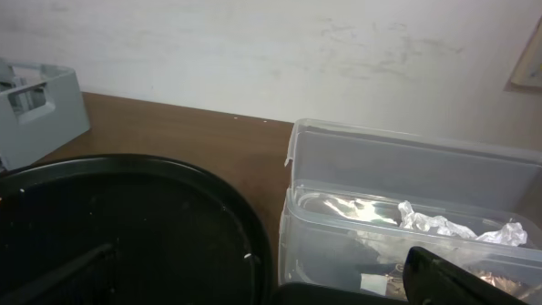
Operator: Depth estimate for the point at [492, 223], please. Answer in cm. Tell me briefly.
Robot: The estimated depth of the point at [492, 223] from the camera is 39.6 cm.
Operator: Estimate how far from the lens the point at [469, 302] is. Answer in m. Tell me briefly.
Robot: Along the camera's viewing axis, the point at [469, 302] is 0.068 m out.
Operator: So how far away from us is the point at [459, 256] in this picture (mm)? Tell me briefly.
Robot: The range from the camera to the point at [459, 256] is 209 mm.
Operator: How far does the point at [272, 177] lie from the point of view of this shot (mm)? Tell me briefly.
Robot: Measured from the camera, the point at [272, 177] is 445 mm away.
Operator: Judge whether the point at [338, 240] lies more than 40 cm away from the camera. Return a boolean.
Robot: false
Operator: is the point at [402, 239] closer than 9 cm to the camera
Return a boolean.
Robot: false
